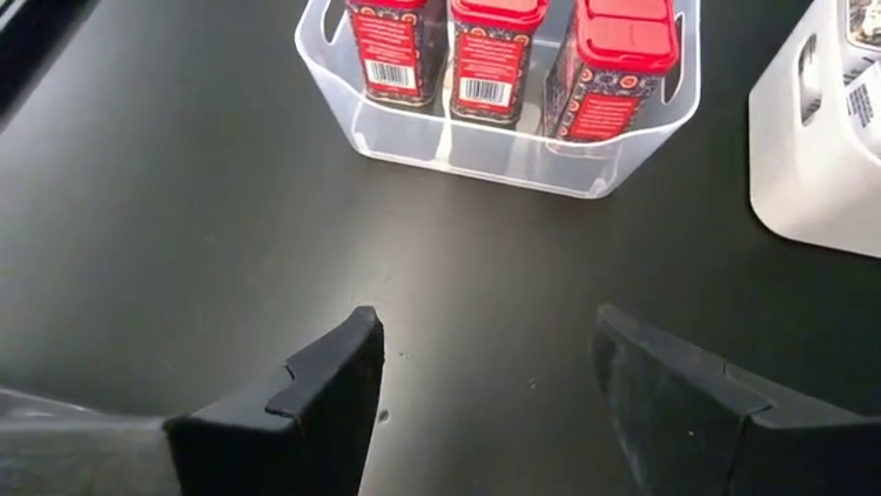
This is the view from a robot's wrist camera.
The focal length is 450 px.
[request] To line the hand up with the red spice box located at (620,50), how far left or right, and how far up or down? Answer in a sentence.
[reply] To aim the arm at the red spice box located at (620,50), jog it 72 millimetres right and 74 millimetres up.
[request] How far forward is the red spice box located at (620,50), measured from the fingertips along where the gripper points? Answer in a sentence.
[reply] The approach depth from the fingertips to the red spice box located at (620,50) is about 132 millimetres.
